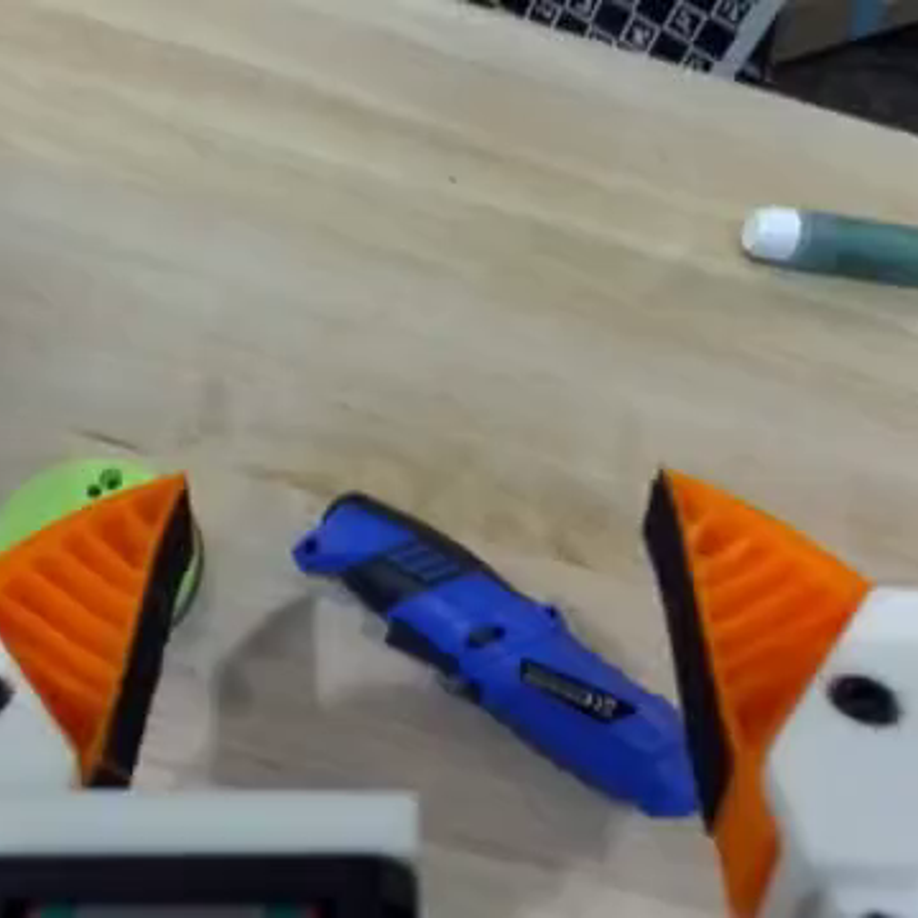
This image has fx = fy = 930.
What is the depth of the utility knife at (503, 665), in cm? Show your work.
Physical size ≈ 4.9 cm
Endpoints: (476, 704), (548, 605)
Size in pixels = √((548 − 476)² + (704 − 605)²) = 122 px
Distance from the camera = focal length × physical size ÷ size in pixels = 930 × 4.9 ÷ 122 = 37.4 cm
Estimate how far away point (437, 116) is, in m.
0.522
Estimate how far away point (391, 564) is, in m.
0.385
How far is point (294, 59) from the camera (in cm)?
52.2
